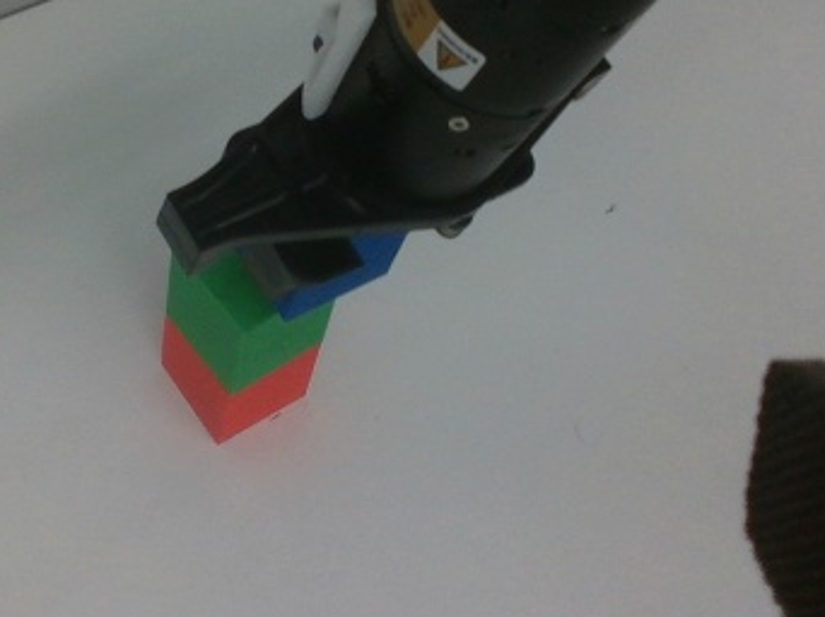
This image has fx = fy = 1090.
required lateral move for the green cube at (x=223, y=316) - Left
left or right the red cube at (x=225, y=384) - Left
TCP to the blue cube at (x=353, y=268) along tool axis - 22.9 cm
